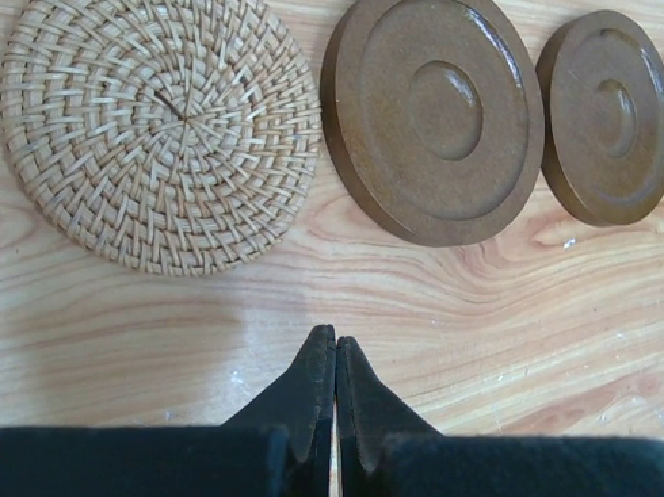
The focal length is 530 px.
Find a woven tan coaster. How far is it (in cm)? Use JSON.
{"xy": [159, 94], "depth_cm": 16.0}
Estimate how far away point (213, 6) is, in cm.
16.7
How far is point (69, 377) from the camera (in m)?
0.15
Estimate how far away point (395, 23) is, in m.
0.20
